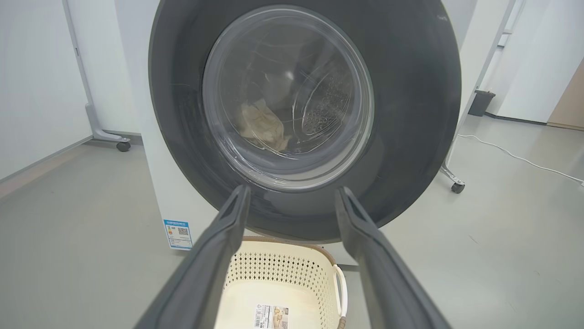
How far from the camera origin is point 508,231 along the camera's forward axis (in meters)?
0.874

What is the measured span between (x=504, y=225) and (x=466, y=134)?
147.8 centimetres

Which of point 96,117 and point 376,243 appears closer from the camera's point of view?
point 376,243

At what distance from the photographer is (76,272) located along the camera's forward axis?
0.576 metres

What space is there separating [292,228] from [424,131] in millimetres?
272

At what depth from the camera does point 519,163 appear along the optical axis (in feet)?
5.125

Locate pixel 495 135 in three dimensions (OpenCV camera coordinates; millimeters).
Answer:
(2038, -246, 2151)

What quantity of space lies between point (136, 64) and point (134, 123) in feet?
3.435

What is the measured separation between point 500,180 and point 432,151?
146.5cm

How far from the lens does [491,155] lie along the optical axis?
1.648 metres

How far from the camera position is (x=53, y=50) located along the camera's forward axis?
0.939 m

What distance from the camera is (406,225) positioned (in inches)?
33.84

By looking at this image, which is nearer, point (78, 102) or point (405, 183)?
point (405, 183)

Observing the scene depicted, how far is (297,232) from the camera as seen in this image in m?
0.419

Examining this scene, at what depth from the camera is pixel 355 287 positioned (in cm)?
60.8

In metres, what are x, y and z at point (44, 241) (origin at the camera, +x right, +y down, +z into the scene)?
(-0.769, 0.253, 0.649)

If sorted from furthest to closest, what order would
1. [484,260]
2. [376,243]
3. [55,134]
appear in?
[55,134] > [484,260] > [376,243]
